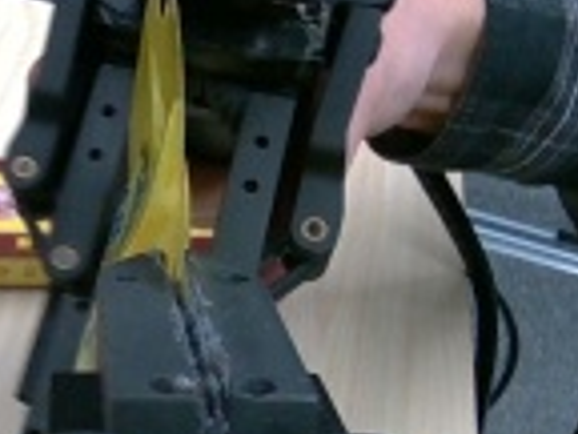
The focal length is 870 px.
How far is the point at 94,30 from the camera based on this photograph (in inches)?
7.50

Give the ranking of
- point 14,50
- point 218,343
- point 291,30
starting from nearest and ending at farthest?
point 218,343
point 291,30
point 14,50

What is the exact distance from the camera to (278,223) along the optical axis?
189mm

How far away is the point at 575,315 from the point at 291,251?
54.05 inches

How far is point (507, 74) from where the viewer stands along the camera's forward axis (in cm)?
30.8

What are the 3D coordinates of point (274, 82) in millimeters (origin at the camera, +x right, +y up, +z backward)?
(-4, 29, -192)

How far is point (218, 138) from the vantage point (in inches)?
7.82

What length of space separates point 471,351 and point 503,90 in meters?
0.14

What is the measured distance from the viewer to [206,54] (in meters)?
0.19

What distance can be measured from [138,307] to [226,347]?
1.4cm

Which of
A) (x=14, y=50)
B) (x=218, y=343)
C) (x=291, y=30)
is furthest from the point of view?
(x=14, y=50)

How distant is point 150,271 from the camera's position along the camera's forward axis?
117mm

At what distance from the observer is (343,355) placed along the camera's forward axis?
38.1 cm

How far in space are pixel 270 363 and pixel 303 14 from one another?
115 mm

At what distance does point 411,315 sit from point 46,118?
26.1 centimetres

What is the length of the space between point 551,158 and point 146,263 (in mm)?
237

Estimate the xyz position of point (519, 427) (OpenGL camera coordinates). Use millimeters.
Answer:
(309, -293, -1282)

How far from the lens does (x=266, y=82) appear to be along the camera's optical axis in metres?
0.19

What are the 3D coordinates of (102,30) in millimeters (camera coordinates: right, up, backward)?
(-41, 41, -190)

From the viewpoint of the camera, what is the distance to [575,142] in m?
0.33

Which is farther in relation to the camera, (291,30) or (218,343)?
(291,30)

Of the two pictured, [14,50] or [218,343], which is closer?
[218,343]
